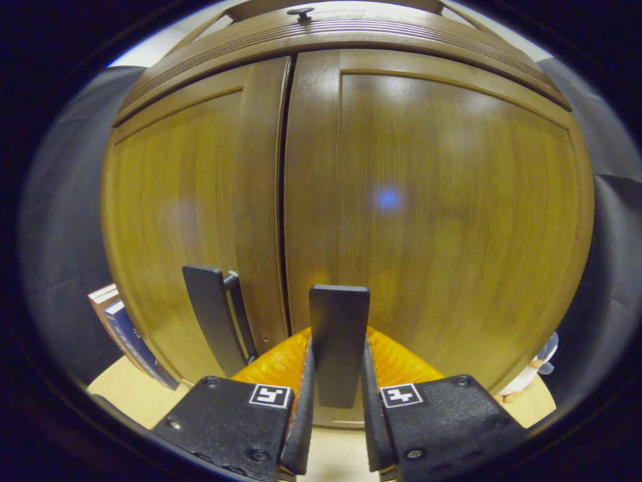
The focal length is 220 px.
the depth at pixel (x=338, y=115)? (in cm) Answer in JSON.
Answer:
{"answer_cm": 11.0}
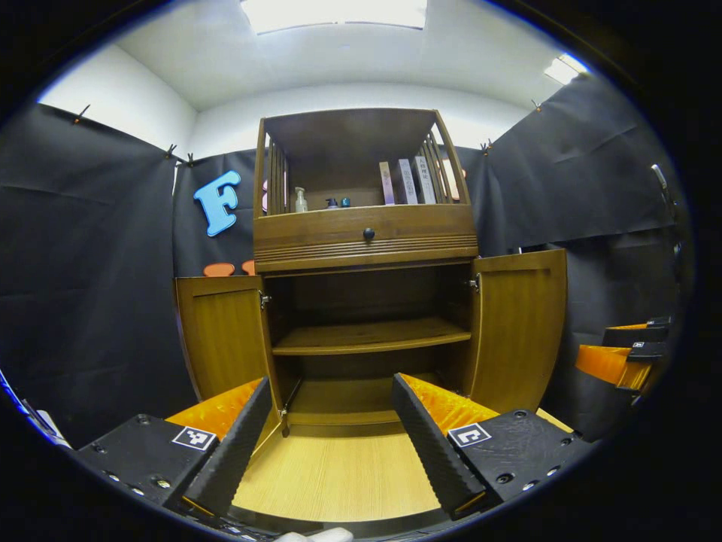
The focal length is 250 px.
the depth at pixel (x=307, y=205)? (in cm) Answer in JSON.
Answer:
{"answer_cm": 87.7}
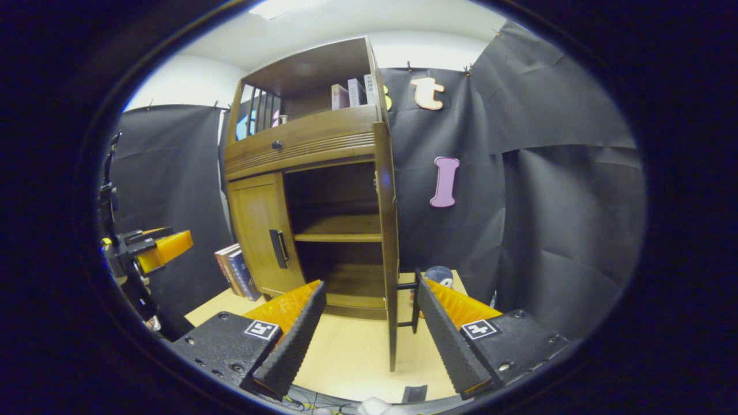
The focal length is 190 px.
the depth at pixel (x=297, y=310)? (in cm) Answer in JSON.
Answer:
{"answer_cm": 9.6}
